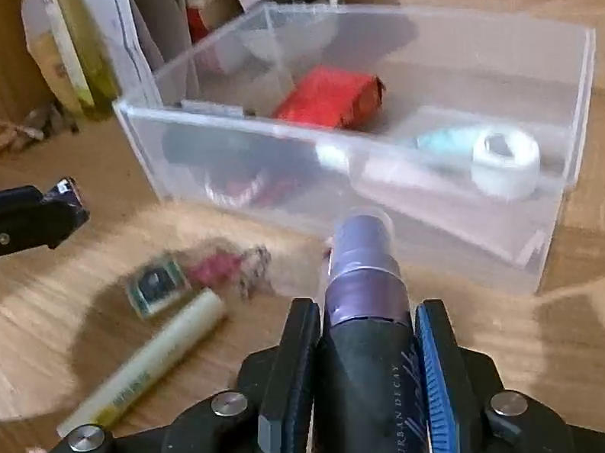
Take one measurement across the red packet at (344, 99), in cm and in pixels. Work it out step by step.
Actual span ≈ 6.7 cm
Opposite edges: (291, 92), (381, 105)
Span in the image = √((381 - 291)² + (105 - 92)²) = 91 px
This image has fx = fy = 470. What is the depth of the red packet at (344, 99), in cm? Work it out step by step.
Depth = focal length × actual span / span in the image = 470 × 6.7 / 91 = 34.6 cm
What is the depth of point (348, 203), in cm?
22.4
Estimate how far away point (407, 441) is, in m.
0.08
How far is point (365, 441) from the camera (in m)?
0.08
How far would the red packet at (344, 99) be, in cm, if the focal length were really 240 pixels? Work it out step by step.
Depth = focal length × actual span / span in the image = 240 × 6.7 / 91 = 17.7 cm
